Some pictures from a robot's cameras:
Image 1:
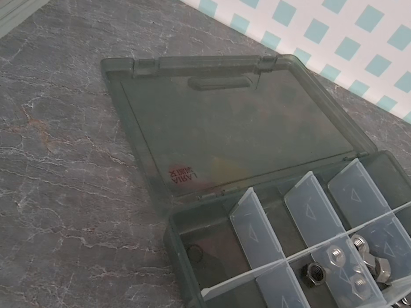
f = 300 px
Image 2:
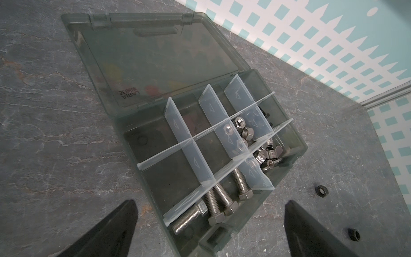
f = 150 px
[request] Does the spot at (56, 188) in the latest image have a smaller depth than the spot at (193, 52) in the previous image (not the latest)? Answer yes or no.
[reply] yes
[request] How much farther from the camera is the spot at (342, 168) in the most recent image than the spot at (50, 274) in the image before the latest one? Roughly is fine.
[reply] 18 cm
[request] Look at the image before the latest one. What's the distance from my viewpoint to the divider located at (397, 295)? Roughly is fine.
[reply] around 25 cm
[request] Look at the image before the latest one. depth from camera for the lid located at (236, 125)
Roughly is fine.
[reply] around 38 cm
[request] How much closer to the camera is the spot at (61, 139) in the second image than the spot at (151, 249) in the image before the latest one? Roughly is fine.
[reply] 6 cm
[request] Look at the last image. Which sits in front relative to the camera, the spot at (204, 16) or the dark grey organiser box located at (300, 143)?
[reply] the dark grey organiser box located at (300, 143)
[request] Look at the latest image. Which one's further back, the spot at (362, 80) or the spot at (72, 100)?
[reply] the spot at (362, 80)
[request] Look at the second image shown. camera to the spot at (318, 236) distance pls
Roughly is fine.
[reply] around 7 cm
